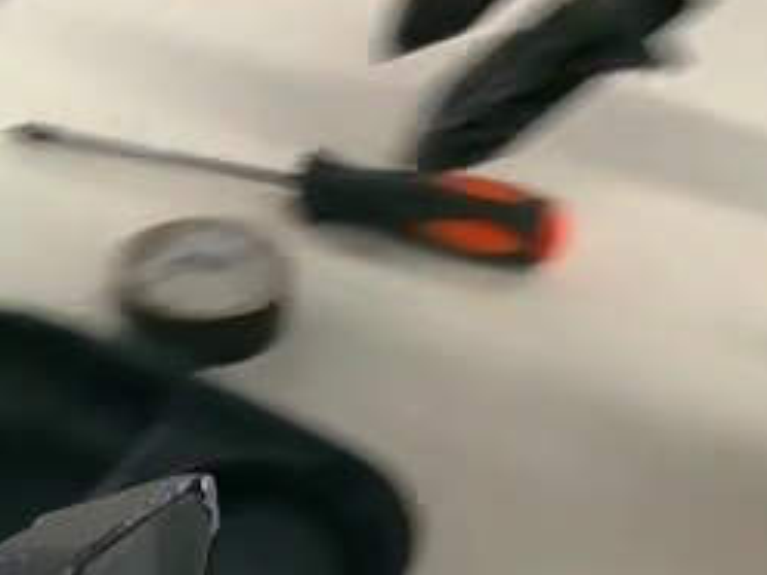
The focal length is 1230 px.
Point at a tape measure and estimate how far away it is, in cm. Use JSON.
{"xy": [202, 282], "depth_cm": 32.6}
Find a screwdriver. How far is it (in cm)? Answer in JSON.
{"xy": [477, 221], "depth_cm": 37.3}
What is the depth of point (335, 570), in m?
0.260
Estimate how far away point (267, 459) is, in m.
0.274
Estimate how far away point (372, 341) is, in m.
0.339
